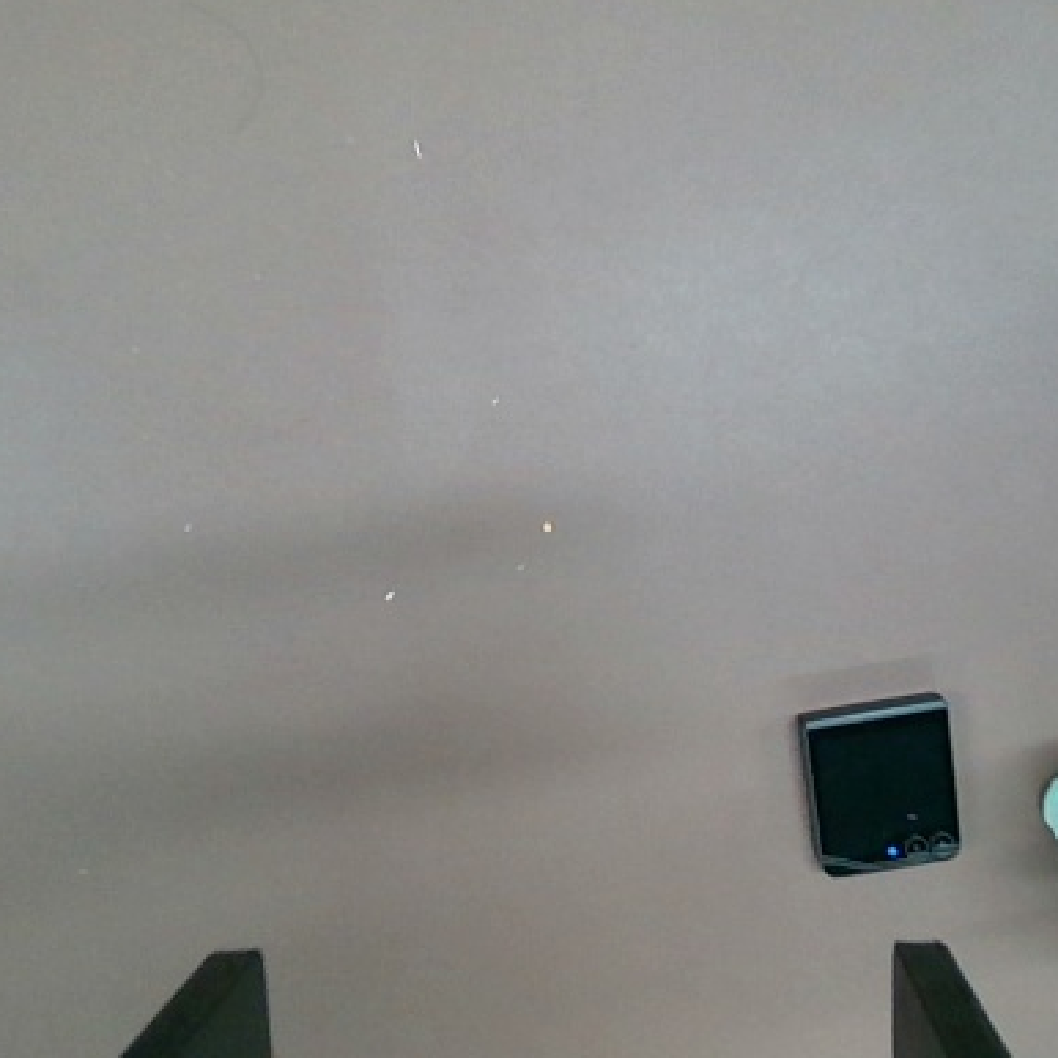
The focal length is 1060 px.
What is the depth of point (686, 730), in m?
0.520
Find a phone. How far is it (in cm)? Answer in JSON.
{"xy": [878, 760], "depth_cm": 51.5}
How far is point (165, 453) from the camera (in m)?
0.486
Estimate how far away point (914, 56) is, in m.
0.471
